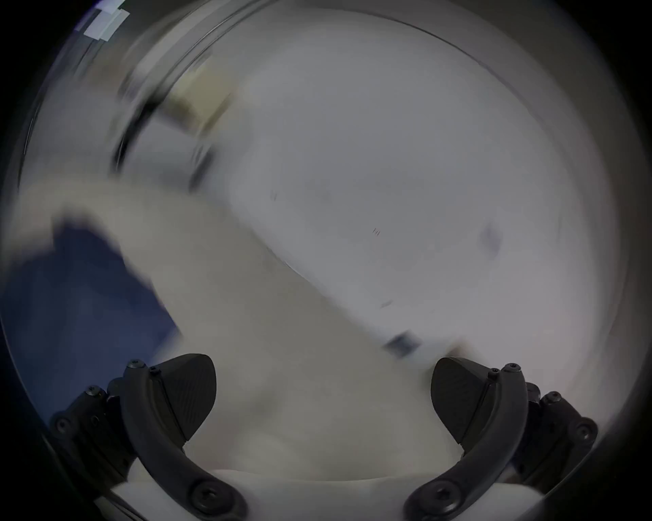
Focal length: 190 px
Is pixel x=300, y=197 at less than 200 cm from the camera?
Yes
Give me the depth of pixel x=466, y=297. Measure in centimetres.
109 cm
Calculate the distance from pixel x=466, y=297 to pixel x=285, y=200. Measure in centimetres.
136 cm
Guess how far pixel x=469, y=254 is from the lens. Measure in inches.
42 in
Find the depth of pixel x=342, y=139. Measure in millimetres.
1036 mm
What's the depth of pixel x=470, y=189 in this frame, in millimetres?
992 mm
